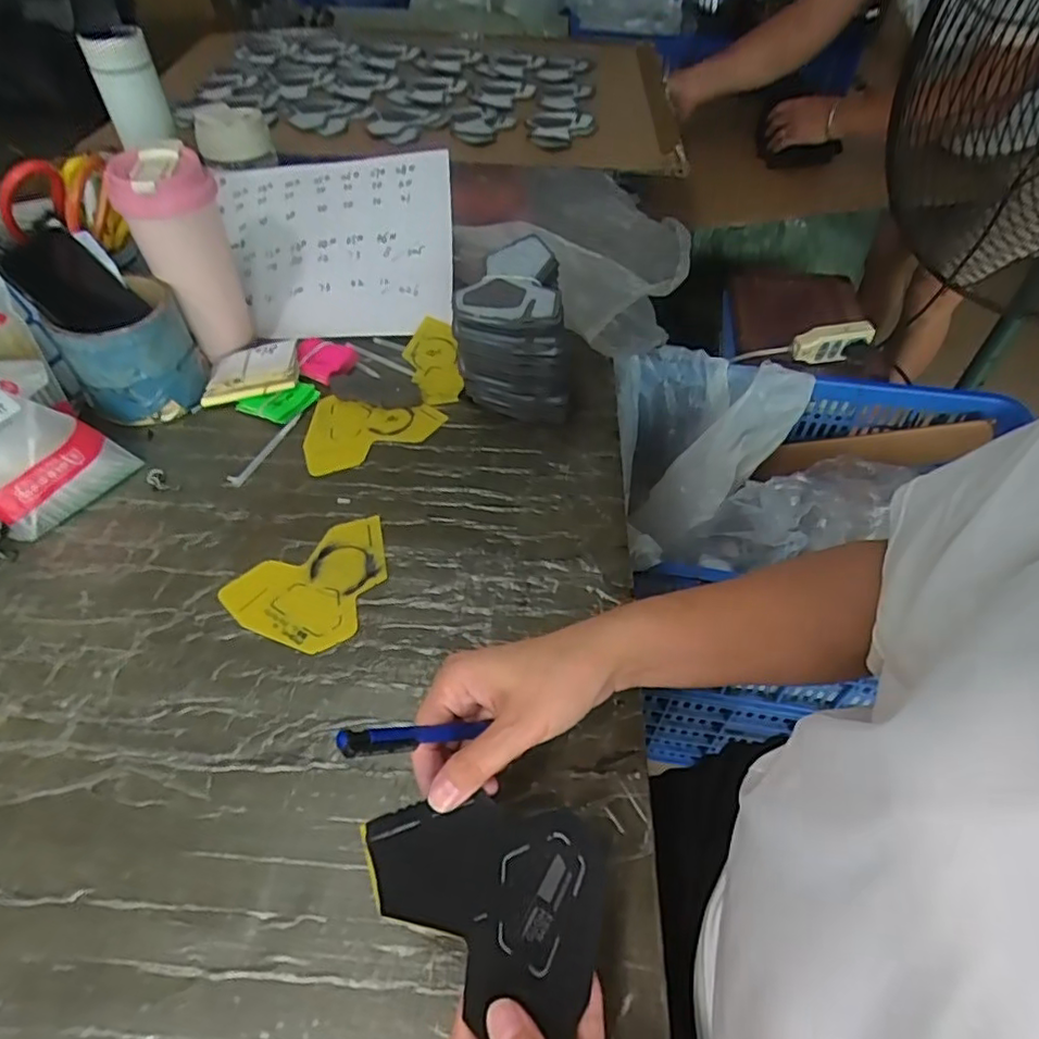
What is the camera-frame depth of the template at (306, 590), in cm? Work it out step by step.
Opposite edges: (222, 606), (382, 526)
Physical size parallel to the image plane ≈ 14.1 cm
Size in the image = √((382 - 222)² + (606 - 526)²) = 179 px
Focal length ≈ 630 px
Distance from the camera = focal length · physical size / size in the image = 630 · 14.1 / 179 = 49.6 cm
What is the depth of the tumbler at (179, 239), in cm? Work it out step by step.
Opposite edges: (131, 149), (248, 347)
Physical size parallel to the image plane ≈ 22.4 cm
Size in the image = √((248 - 131)² + (347 - 149)²) = 230 px
Distance from the camera = focal length · physical size / size in the image = 630 · 22.4 / 230 = 61.4 cm
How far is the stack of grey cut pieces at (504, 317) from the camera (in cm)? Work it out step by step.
Opposite edges: (523, 237), (550, 423)
Physical size parallel to the image plane ≈ 17.9 cm
Size in the image = √((550 - 523)² + (423 - 237)²) = 188 px
Distance from the camera = focal length · physical size / size in the image = 630 · 17.9 / 188 = 60.0 cm
